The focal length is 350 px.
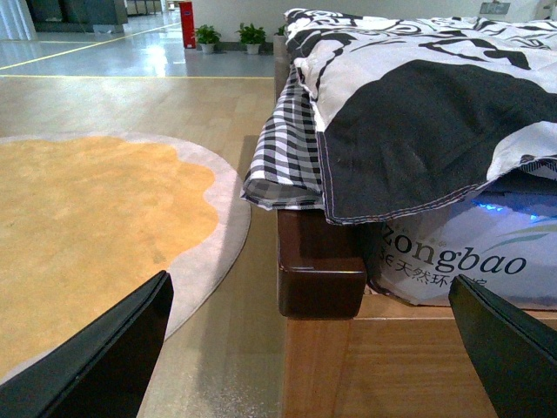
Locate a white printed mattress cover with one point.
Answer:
(452, 258)

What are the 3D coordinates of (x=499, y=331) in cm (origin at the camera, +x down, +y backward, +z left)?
(2.8, -8.2, -5.3)

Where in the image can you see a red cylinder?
[187, 22]

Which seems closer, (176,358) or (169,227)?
(176,358)

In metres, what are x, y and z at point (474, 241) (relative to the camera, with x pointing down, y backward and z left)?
(0.015, -0.181, -0.103)

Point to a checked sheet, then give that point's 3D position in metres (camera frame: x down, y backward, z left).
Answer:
[283, 165], at (-0.036, -0.261, -0.004)

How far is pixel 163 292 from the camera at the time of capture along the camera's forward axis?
0.305 feet

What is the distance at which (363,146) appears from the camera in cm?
18.3

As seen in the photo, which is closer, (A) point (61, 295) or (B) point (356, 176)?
(B) point (356, 176)

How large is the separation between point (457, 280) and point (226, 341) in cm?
60.7

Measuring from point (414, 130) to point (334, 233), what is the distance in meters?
0.082

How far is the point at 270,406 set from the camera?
0.550 meters

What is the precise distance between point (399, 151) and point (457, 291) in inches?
3.50

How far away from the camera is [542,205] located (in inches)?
6.72

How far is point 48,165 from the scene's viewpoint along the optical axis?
1066 millimetres

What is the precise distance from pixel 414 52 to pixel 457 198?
0.142 m

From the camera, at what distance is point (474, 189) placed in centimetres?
14.2

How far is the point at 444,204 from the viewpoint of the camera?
149 millimetres

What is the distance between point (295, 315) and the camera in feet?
0.691

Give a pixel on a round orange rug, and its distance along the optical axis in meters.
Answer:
(87, 226), 0.906 meters
